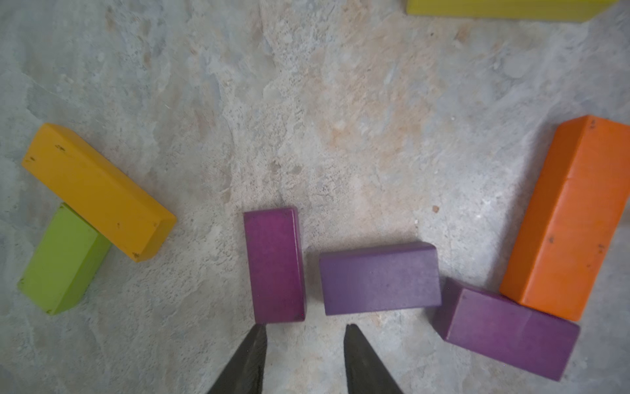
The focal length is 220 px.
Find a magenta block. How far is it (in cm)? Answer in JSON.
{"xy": [274, 265], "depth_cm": 11.6}
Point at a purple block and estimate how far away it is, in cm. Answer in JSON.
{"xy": [380, 278], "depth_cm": 11.2}
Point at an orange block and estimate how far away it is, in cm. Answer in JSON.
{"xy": [565, 218], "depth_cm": 10.3}
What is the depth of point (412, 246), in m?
0.112
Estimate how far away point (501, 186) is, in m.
0.118
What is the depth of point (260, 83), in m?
0.125
